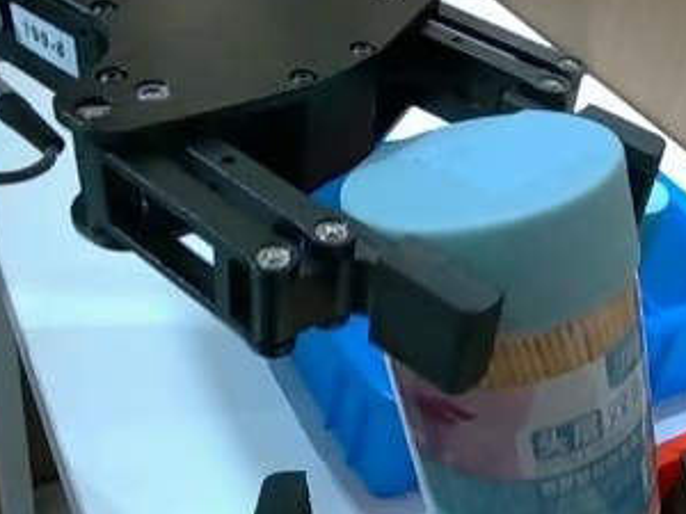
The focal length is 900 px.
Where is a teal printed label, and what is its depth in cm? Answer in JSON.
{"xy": [536, 469], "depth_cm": 15.2}
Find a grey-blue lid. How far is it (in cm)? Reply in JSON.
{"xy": [520, 195], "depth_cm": 14.0}
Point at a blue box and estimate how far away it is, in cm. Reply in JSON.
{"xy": [677, 272], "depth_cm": 51.3}
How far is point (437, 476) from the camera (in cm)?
16.1
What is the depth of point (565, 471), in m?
0.15
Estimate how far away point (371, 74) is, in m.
0.17
